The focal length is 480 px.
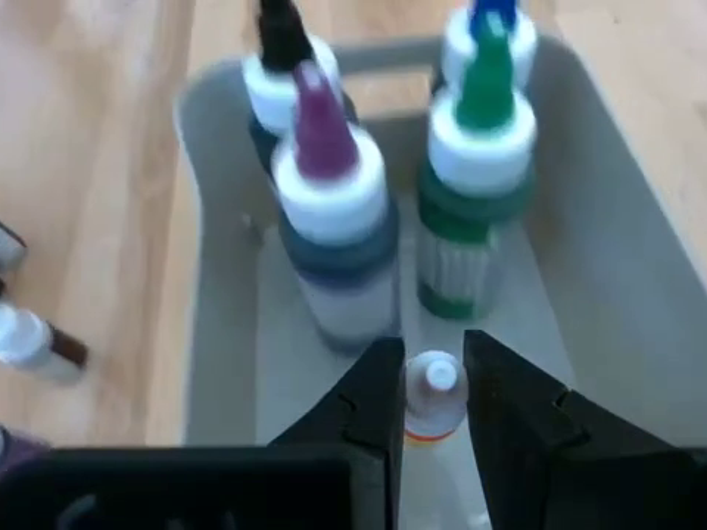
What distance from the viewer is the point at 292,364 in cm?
19.3

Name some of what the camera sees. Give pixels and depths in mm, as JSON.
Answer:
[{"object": "tray", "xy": [215, 315], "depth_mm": 164}, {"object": "small orange bottle", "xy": [429, 398], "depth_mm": 95}]

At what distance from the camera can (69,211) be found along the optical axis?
25.1 centimetres

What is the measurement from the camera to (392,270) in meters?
0.143

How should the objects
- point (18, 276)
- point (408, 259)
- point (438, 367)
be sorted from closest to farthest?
point (438, 367) < point (408, 259) < point (18, 276)

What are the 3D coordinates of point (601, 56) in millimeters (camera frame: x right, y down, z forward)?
(147, -123, 272)

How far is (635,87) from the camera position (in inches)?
10.11

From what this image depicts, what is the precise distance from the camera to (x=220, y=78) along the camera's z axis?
6.44 inches

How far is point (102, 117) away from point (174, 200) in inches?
3.40

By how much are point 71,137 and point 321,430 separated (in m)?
0.283

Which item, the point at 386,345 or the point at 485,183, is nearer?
the point at 386,345

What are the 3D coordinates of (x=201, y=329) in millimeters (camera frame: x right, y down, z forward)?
(-47, 20, 151)

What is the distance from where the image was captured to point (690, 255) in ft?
0.370

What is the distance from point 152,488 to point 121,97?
0.307 metres

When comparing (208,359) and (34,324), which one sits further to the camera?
(34,324)

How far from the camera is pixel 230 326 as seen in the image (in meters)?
0.176

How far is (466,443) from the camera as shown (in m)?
0.171
